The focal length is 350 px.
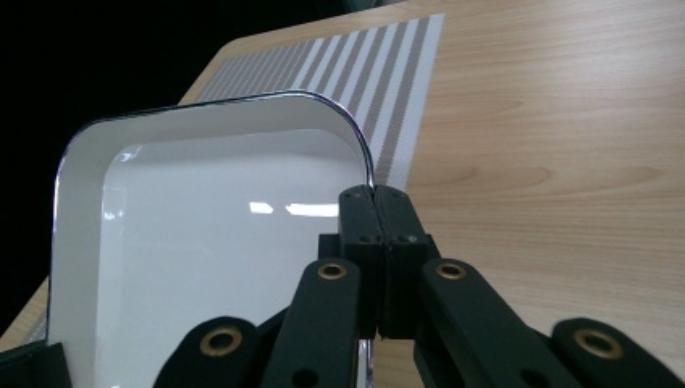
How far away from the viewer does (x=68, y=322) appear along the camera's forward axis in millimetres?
158

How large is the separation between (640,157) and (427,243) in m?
0.194

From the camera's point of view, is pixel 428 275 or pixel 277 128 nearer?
pixel 428 275

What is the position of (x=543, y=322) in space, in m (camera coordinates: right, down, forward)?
(0.096, 0.061, 0.166)

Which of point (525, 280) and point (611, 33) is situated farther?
point (611, 33)

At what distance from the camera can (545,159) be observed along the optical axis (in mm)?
216

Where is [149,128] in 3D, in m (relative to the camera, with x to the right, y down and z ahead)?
(-0.097, -0.033, 0.176)

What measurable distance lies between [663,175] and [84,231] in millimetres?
299

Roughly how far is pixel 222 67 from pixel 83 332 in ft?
1.303

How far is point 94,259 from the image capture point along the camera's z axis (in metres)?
0.172

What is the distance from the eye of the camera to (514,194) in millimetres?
210

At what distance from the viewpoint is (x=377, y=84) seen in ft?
1.063

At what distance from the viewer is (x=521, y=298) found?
17.6 centimetres

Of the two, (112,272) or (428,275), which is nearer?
(428,275)

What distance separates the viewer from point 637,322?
0.502ft

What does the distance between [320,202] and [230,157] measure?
0.182 ft

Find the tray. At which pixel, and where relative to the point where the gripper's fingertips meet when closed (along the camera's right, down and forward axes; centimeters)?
[210,243], offset (-7.0, 1.7, 5.3)

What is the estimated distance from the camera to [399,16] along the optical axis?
0.382m
